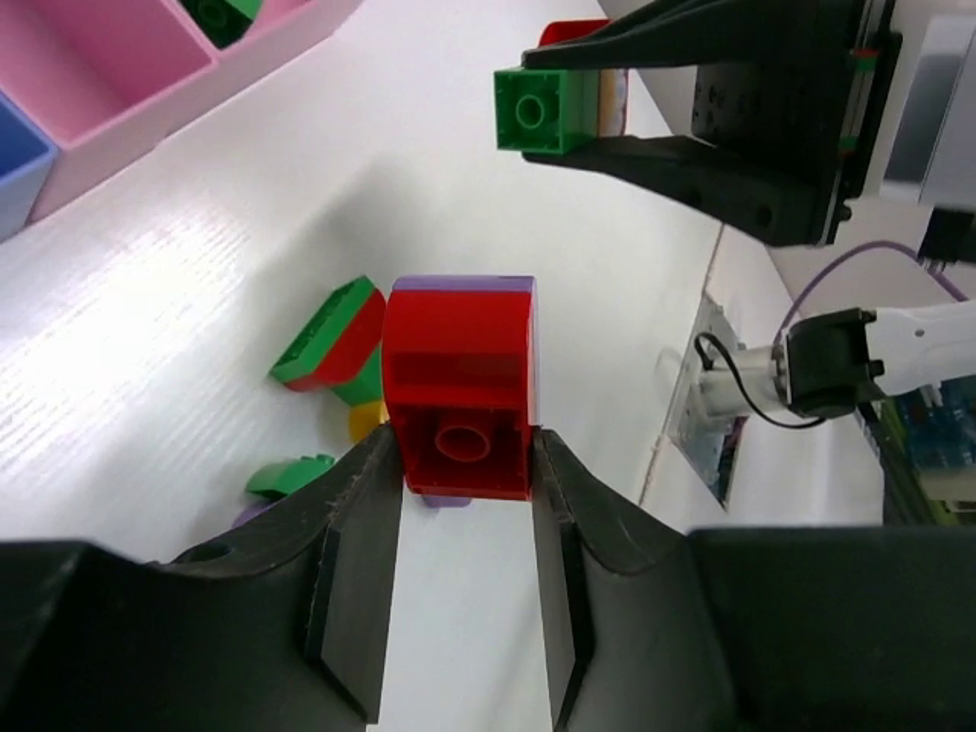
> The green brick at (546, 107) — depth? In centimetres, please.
~24.0 centimetres.
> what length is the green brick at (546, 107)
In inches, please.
~1.8 inches.
